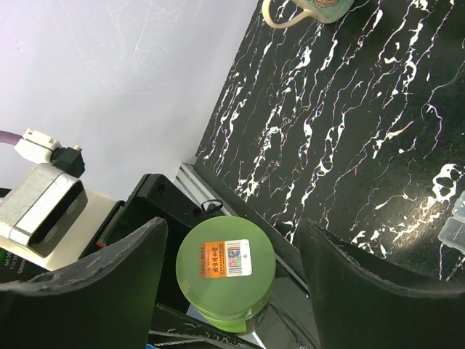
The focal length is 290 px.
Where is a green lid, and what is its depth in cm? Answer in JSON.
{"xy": [229, 297], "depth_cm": 13.4}
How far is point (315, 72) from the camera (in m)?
0.485
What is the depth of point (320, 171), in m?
0.440
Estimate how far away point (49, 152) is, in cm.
16.2
